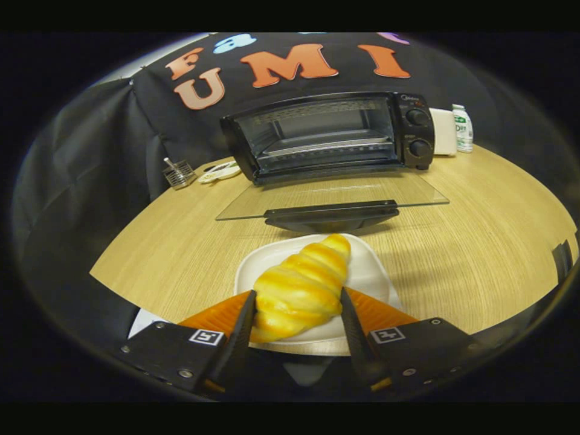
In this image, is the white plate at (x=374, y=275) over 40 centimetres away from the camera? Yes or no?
no

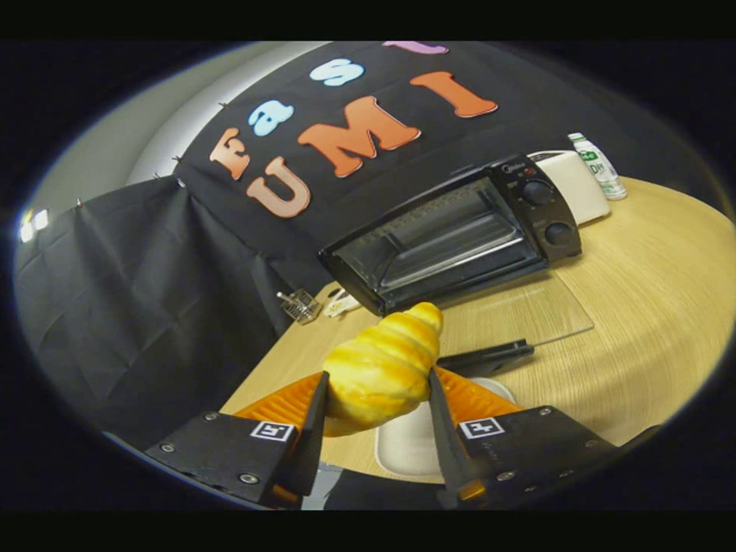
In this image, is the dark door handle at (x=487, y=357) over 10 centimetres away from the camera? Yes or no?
yes

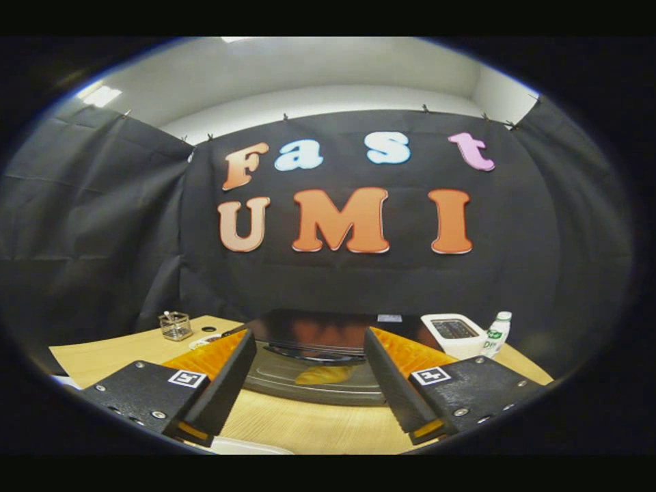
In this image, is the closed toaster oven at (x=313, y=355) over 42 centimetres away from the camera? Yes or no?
no

